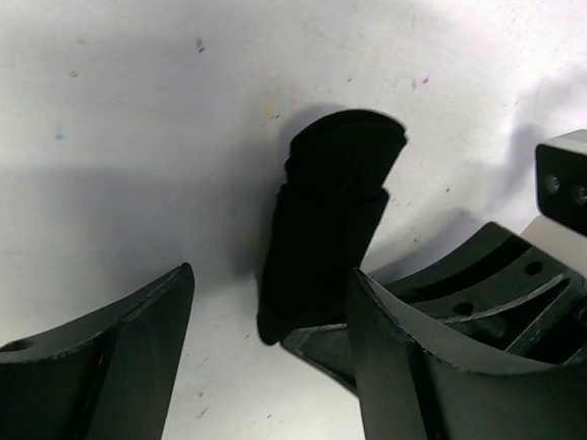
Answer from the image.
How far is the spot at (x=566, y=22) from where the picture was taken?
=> 0.199 m
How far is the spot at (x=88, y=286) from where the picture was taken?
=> 0.132 m
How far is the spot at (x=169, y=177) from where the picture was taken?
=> 0.130 m
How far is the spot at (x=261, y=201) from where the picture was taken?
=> 0.154 m
